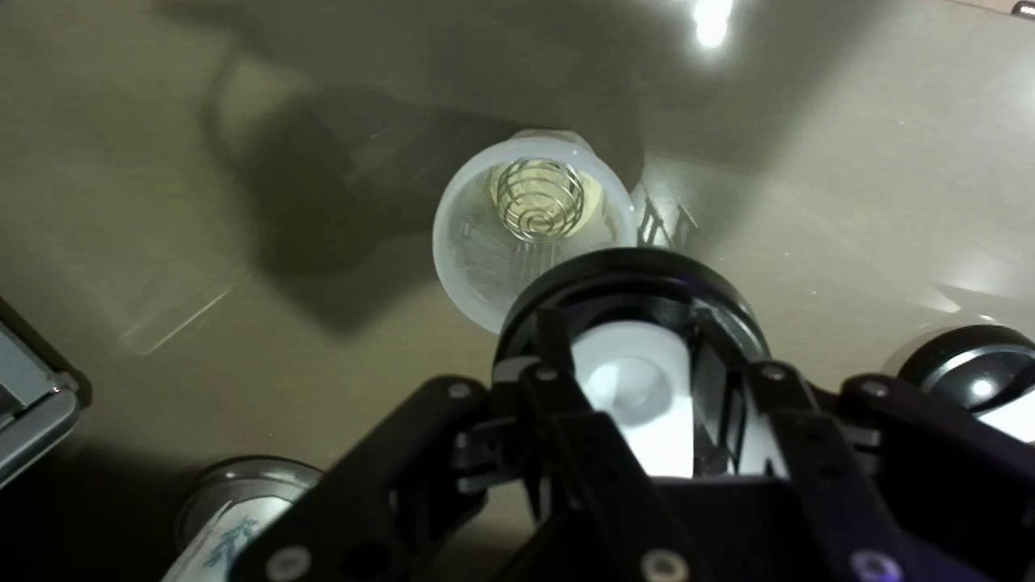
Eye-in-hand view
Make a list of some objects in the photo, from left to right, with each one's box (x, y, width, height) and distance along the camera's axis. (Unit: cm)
black round lid: [495, 247, 273, 114], 17.3 cm
metal wire whisk ball: [496, 158, 89, 84], 36.7 cm
black round lid: [898, 325, 137, 87], 38.2 cm

